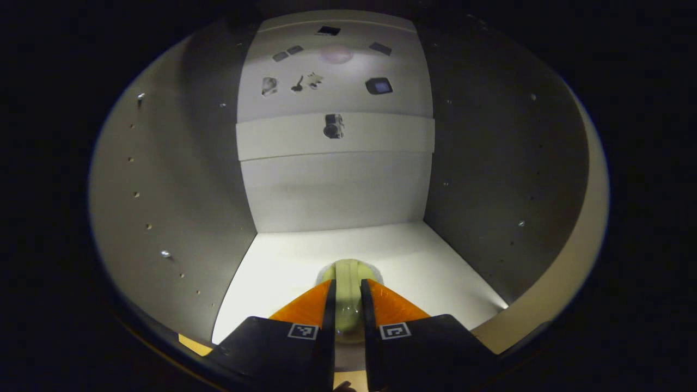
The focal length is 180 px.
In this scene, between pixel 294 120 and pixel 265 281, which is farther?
pixel 294 120

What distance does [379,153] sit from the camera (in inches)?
11.61

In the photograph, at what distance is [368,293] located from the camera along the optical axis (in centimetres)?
10.6

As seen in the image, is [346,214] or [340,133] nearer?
[340,133]

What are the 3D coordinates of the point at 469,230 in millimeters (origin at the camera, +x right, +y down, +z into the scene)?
(188, 57, 217)

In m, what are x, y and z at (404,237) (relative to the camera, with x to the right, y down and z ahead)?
(0.109, 0.085, 0.311)

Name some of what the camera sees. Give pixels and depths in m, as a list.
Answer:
- cabinet [435, 256]: 0.248 m

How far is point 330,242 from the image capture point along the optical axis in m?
0.304

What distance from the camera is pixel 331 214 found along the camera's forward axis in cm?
33.2

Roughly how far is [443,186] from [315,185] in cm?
23.3

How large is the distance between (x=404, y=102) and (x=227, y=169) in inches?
13.06

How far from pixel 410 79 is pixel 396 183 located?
0.242 meters

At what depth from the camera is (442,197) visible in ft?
0.957

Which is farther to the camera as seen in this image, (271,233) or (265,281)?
(271,233)

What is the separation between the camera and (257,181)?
11.20 inches

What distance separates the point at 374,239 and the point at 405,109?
27.8 centimetres

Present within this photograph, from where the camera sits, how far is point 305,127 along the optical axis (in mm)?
261

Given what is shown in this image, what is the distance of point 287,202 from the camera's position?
0.310m
